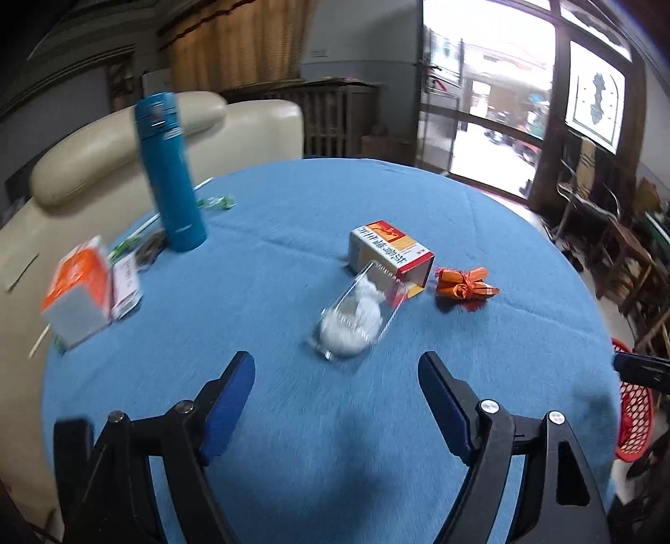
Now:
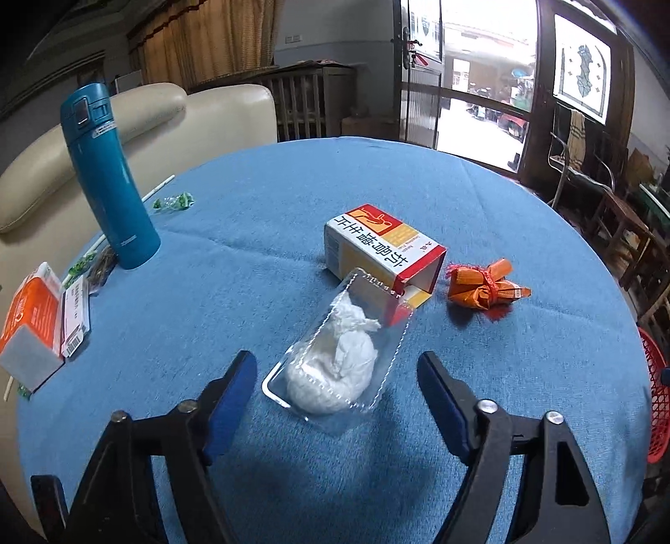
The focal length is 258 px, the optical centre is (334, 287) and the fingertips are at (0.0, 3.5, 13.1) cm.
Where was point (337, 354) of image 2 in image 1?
[357, 310]
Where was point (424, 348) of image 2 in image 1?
[416, 323]
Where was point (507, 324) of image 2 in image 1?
[481, 315]
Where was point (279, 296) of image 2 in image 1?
[310, 283]
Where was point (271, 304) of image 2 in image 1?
[305, 287]
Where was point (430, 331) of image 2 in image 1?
[420, 313]
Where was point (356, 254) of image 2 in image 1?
[372, 253]
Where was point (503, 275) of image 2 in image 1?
[480, 278]
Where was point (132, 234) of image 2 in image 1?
[188, 223]
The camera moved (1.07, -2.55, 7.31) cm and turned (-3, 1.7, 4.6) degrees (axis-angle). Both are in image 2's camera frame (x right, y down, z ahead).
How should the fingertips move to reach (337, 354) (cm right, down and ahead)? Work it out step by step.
Same point in image 1: (357, 310)
Lens distortion: small
Without the rotation = (357, 310) rotated by (3, -1.7, -4.6) degrees = (350, 295)
Shift in y = 295 − 354 = -59 px
Pixels from centre = 295 − 287 = 8 px
Depth = (focal length × move down − pixels from centre × move ahead) / shift = (258 × (-2.55) − 8 × 7.31) / (-59) = (-657.9 − 58.48) / (-59) = -716.38 / (-59) = 12.1 cm
Right of the camera = (x − centre x) × depth / focal length = (337 − 334) × 12.1 / 258 = 0.1 cm
Down from the camera = (y − centre y) × depth / focal length = (354 − 287) × 12.1 / 258 = 3.1 cm
From the fingertips = (right, down, depth) − fingertips = (0.1, 3.1, 12.1) − (0.0, 3.5, 13.1) = (0.1, -0.4, -1.0) cm
Would the fingertips close on that exact spot? yes
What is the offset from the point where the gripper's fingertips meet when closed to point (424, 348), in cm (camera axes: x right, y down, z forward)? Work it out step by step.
Same point in image 1: (416, 323)
Lens distortion: small
Without the rotation = (416, 323) rotated by (3, -1.7, -4.6) degrees = (409, 303)
Shift in y = 303 − 348 = -45 px
Pixels from centre = 303 − 287 = 16 px
Depth = (focal length × move down − pixels from centre × move ahead) / shift = (258 × (-2.55) − 16 × 7.31) / (-45) = (-657.9 − 116.96) / (-45) = -774.86 / (-45) = 17.2 cm
Right of the camera ≈ 6.4 cm
Down from the camera ≈ 4.3 cm
From the fingertips = (right, down, depth) − fingertips = (6.4, 4.3, 17.2) − (0.0, 3.5, 13.1) = (6.4, 0.8, 4.1) cm
Would the fingertips close on that exact spot? no
